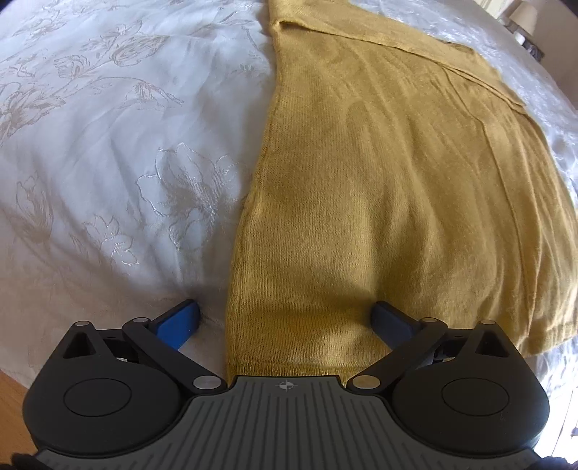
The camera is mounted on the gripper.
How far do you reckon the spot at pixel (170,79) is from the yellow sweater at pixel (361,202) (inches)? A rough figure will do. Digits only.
7
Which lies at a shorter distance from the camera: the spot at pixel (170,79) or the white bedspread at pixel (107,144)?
white bedspread at pixel (107,144)
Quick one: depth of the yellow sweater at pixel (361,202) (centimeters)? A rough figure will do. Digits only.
15
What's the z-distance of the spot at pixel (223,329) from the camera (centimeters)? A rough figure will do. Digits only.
13
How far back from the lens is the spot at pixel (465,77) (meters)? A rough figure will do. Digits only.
0.24
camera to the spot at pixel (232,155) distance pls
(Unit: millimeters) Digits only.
149
